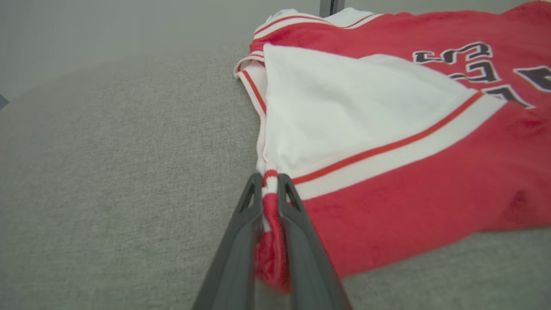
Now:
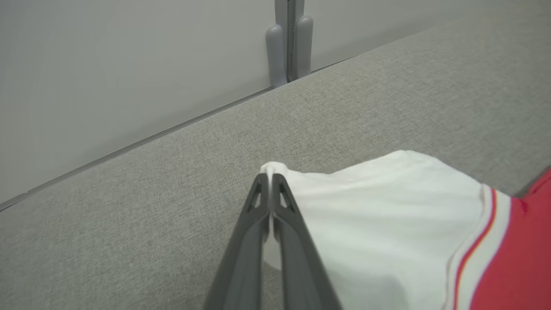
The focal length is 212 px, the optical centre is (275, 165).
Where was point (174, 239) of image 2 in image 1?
[223, 50]
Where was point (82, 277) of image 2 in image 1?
[166, 59]
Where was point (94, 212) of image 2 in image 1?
[183, 44]
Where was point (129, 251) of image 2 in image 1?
[196, 53]
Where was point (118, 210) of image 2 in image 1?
[197, 43]
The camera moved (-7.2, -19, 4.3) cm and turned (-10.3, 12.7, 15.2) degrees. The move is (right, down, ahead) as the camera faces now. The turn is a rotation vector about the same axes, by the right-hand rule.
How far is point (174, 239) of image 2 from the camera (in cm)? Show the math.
Match in image 1: (223, 50)
Lens distortion: small
Without the rotation = (223, 50) rotated by (10.3, -12.7, -15.2) degrees = (116, 8)
Parallax in y = 8 - 239 = -231 px
Pixels from centre = 8 - 165 = -157 px
Depth = (focal length × move down - pixels from centre × move ahead) / parallax = (212 × (-19) - (-157) × 4.3) / (-231) = (-4028 - (-675.1)) / (-231) = -3352.9 / (-231) = 14.5 cm
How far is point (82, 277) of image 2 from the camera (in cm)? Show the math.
Match in image 1: (166, 59)
Lens distortion: too large to triangulate
Estimated depth ≈ 13.5 cm
